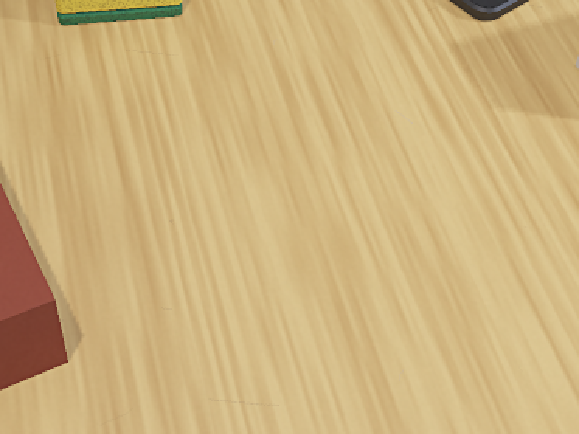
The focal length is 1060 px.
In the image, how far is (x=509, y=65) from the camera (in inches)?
19.10

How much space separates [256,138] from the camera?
1.473 feet

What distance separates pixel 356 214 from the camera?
1.394 ft

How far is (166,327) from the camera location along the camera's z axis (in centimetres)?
38.9

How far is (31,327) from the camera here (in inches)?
13.95
